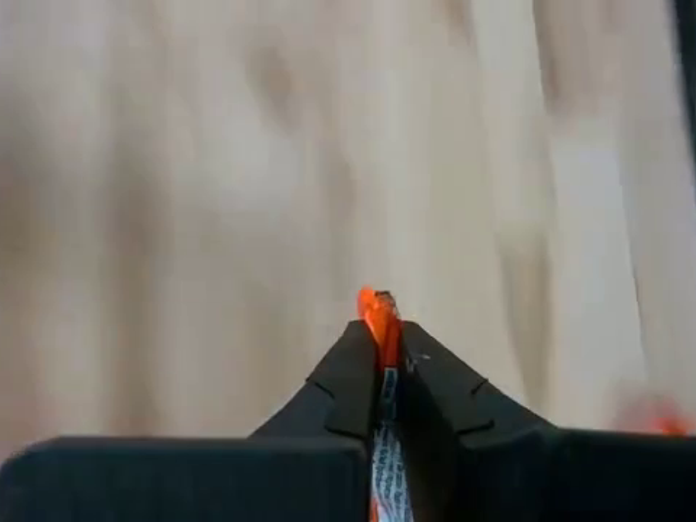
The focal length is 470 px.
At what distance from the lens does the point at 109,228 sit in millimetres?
221

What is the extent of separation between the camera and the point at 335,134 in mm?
245

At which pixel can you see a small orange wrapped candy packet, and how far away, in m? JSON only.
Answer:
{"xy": [377, 311], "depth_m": 0.102}

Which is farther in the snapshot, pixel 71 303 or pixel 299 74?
pixel 299 74

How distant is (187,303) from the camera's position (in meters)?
0.224

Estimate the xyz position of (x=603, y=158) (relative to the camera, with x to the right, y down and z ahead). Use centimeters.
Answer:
(14.7, -5.9, 27.1)

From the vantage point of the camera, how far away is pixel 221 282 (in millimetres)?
228

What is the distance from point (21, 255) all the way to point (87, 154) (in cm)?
5.6

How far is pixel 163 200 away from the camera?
0.227 m

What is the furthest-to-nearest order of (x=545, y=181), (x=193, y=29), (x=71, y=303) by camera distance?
(x=545, y=181) > (x=193, y=29) > (x=71, y=303)

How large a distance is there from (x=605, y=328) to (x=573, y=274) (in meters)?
0.035

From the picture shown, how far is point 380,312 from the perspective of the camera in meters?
0.101

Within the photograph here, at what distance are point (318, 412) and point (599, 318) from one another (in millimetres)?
244

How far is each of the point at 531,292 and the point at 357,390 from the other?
20.9 centimetres

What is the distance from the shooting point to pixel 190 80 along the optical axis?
0.770 ft

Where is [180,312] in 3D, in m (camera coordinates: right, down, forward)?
(-0.080, 0.025, 0.223)

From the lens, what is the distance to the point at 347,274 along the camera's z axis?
23.9cm

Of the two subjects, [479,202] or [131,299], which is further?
[479,202]
